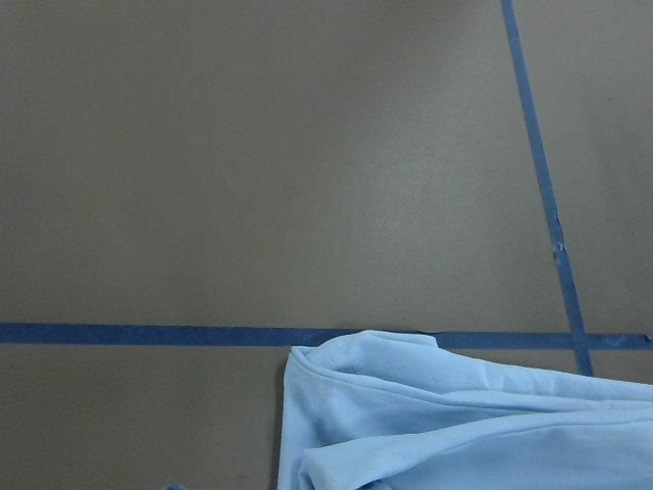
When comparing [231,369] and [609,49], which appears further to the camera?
[609,49]

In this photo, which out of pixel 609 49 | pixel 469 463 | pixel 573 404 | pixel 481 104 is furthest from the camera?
pixel 609 49

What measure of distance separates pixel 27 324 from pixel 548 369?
0.280m

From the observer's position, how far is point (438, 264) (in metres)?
0.284

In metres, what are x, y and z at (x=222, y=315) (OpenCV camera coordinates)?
(-0.054, 0.036, 0.249)

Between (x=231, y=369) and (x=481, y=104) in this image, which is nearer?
(x=231, y=369)

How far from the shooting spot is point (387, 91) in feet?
1.061

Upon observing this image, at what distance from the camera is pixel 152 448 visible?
0.221 metres

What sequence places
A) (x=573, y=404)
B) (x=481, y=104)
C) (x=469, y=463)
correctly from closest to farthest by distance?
1. (x=469, y=463)
2. (x=573, y=404)
3. (x=481, y=104)

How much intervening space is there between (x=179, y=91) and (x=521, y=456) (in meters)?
0.284

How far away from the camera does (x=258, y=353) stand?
0.805 ft

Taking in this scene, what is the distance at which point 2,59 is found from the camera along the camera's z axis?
0.279 meters

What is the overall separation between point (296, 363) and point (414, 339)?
0.065 m

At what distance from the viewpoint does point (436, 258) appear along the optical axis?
285 mm

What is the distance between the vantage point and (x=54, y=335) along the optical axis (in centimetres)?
23.0

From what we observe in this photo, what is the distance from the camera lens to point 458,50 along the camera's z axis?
35.1cm

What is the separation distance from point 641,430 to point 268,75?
0.303 metres

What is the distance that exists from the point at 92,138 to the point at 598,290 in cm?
32.1

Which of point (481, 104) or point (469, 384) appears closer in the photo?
point (469, 384)

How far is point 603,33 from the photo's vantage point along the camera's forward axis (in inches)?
15.33

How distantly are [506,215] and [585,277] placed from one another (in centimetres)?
6.3

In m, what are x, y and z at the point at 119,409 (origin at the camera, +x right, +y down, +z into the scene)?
(-0.098, 0.077, 0.224)

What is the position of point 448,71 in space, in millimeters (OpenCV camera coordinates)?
(87, -126, 341)
